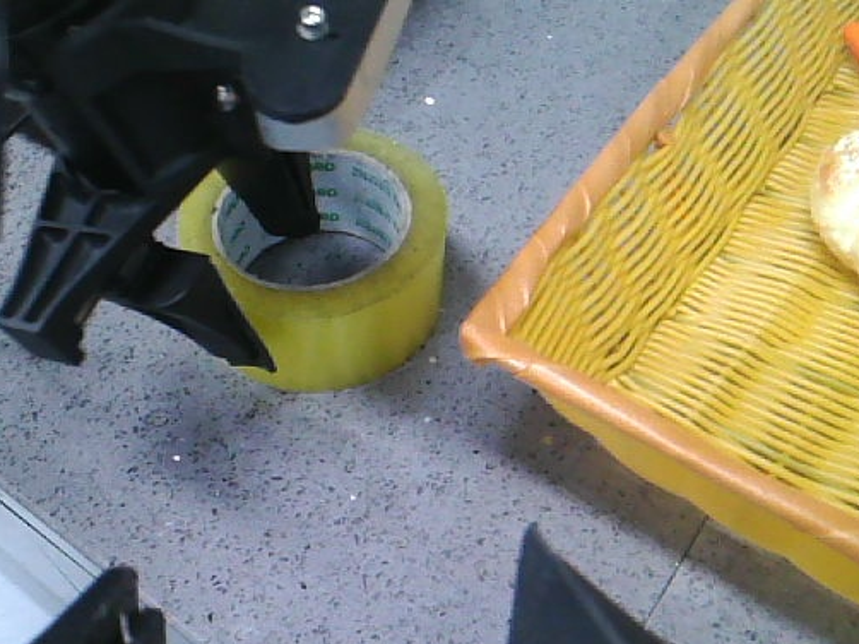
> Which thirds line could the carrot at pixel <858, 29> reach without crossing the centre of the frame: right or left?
right
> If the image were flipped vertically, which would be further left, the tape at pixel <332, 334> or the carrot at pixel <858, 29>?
the tape
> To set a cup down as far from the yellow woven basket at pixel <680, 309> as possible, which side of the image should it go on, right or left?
left
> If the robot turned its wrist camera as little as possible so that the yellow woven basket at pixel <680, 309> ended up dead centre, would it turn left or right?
right
